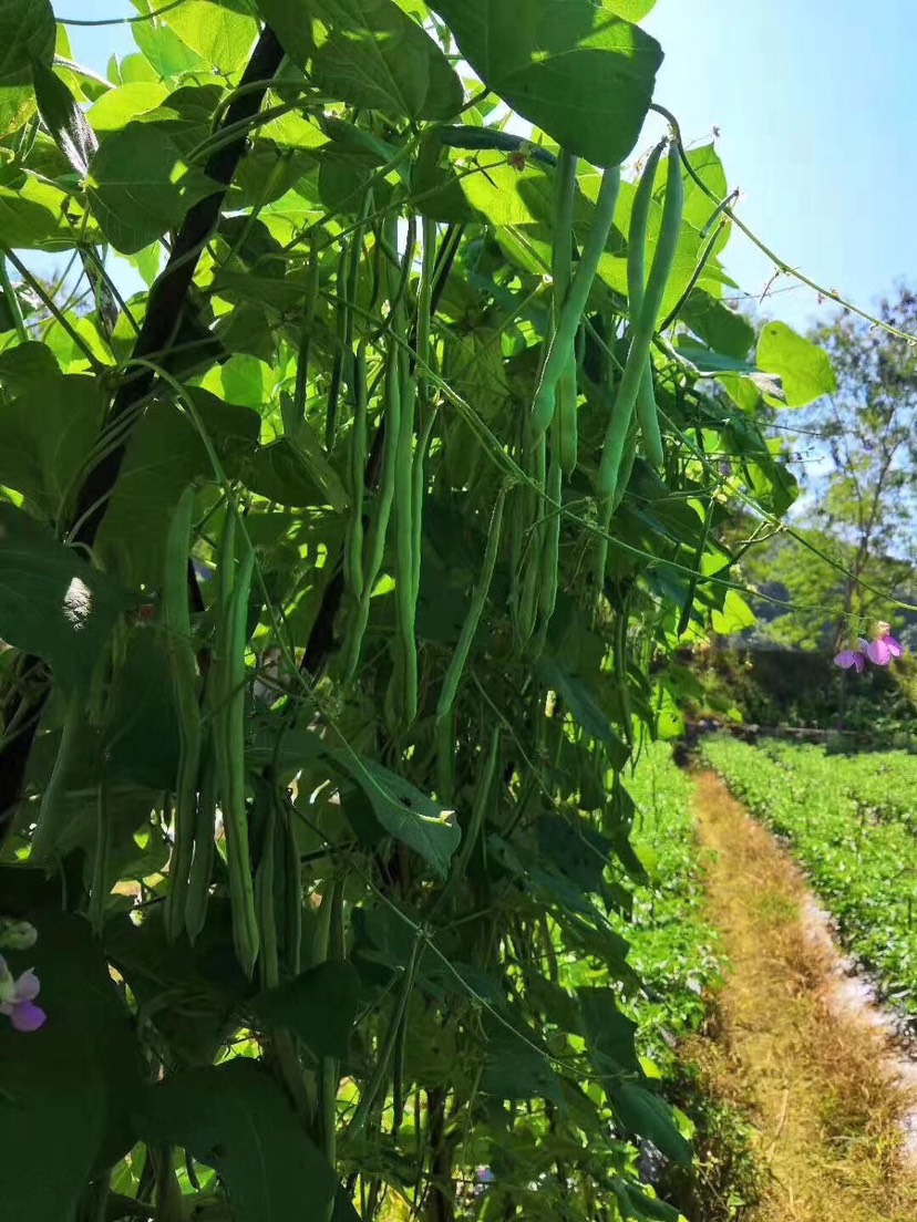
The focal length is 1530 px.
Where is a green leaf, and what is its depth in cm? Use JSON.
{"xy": [168, 477], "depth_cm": 67.4}
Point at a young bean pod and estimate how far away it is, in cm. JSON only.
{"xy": [235, 741], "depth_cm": 60.8}
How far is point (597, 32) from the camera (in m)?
0.570
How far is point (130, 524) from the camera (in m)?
0.696
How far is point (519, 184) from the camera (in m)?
0.726
